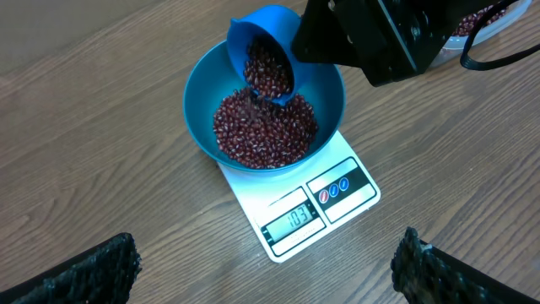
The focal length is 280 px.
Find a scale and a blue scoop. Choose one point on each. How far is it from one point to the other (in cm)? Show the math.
Scale: at (300, 201), depth: about 32.4 cm
Blue scoop: at (274, 21), depth: about 22.5 cm
Gap in the image plane: about 16.8 cm
Depth gap = 32.4 - 22.5 = 9.9 cm
Straight-line distance = sqrt(gap in the image plane^2 + depth gap^2) = sqrt(16.8^2 + 9.9^2) = 19.5 cm
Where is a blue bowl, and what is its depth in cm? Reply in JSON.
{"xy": [214, 79], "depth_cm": 32.2}
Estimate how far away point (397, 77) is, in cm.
12.3
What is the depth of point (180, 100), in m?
0.405
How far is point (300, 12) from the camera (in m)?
0.454
